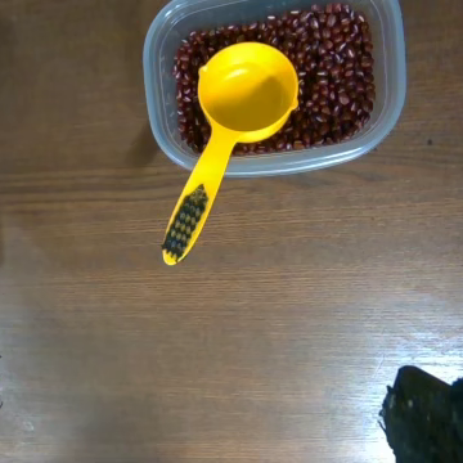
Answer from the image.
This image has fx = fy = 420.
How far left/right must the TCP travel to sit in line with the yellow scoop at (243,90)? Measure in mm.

31 to the right

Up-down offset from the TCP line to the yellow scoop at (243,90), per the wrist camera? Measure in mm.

41 up

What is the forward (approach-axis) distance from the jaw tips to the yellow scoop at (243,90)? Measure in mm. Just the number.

222

